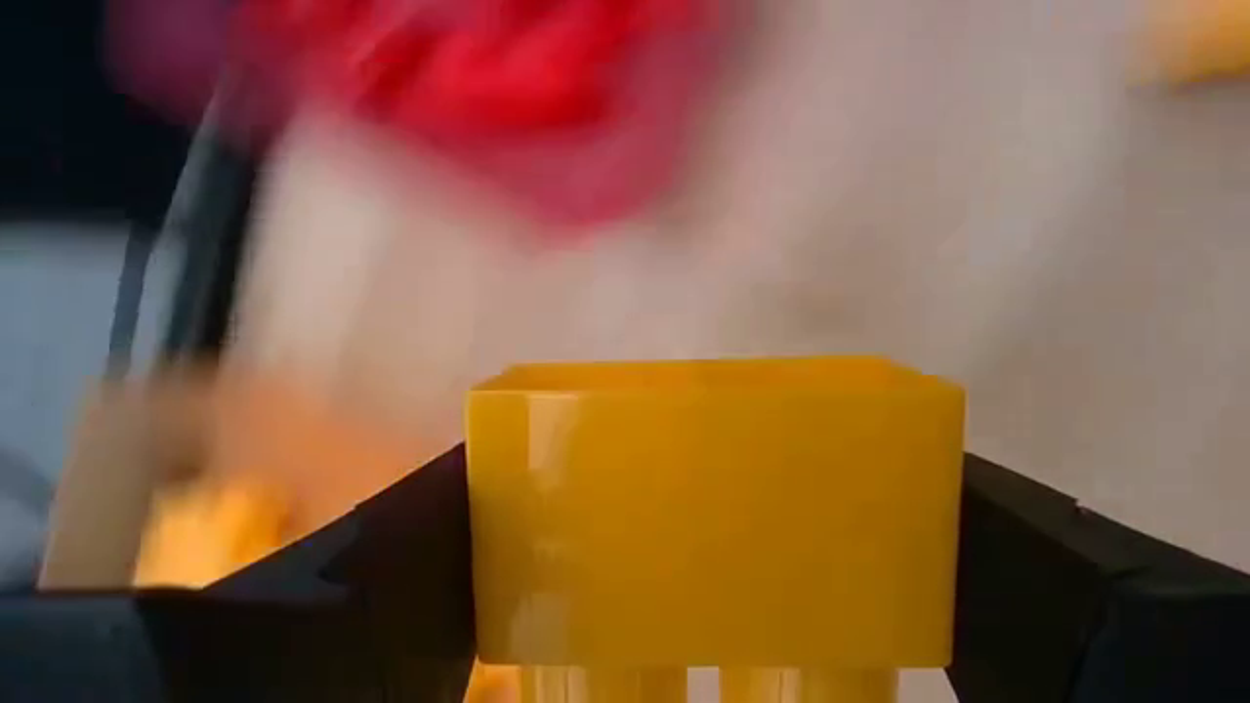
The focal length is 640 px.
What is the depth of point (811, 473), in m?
0.073
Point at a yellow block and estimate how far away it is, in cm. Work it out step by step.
Position in the image: (713, 510)
Edge pixels: (471, 529), (958, 529)
Apparent size = 958 - 471 = 487 px
Actual size ≈ 5.9 cm
Distance from the camera = focal length · actual size / apparent size = 640 · 5.9 / 487 = 7.8 cm
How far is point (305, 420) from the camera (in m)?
0.297
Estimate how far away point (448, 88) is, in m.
0.219
